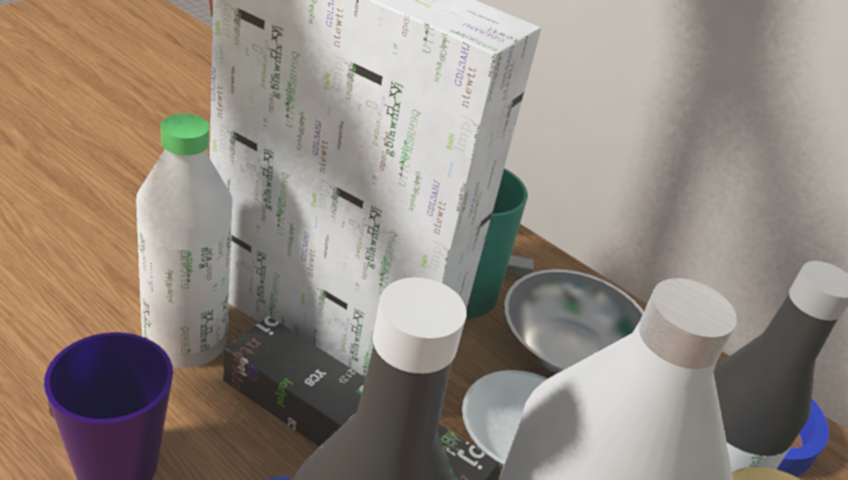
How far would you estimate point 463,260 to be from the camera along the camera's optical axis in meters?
0.584

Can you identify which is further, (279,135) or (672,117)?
(672,117)

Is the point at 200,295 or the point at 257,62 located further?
the point at 200,295

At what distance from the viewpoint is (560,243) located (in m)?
1.316

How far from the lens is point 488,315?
0.754 meters

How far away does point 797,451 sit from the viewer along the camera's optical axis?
656 mm

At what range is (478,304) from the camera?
0.739m

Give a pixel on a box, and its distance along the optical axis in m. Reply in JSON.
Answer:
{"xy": [359, 151], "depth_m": 0.554}

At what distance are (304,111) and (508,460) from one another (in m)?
0.289

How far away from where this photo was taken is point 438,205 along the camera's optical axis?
53.8 cm

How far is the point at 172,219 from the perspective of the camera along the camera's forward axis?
0.567 meters

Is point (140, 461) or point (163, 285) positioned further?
point (163, 285)

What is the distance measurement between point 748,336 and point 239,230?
77.3 centimetres

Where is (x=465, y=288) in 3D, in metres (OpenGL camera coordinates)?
(0.029, -0.034, -0.617)

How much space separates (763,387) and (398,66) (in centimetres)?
28.2

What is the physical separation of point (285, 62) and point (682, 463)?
358 mm

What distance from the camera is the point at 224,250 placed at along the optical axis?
1.990 ft

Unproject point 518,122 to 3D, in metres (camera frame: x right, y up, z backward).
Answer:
(0.139, 0.173, -1.281)

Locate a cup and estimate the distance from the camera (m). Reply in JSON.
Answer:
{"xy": [109, 392], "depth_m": 0.569}
